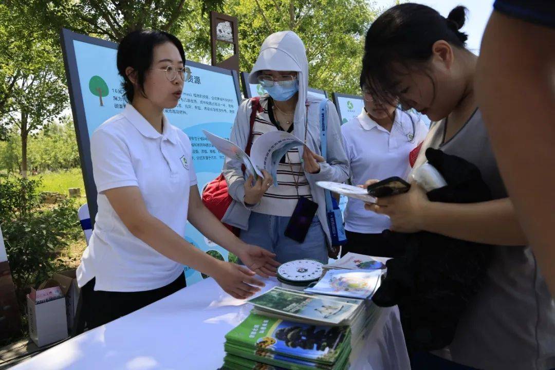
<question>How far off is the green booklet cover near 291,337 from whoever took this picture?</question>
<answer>1066mm</answer>
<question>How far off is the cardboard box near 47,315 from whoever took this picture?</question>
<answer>2588mm</answer>
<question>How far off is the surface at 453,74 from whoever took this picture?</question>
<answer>1065mm</answer>
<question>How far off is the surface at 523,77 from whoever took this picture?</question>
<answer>653mm</answer>
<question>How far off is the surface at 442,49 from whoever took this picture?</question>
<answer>1059mm</answer>
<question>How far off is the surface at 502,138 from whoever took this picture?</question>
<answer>663mm</answer>
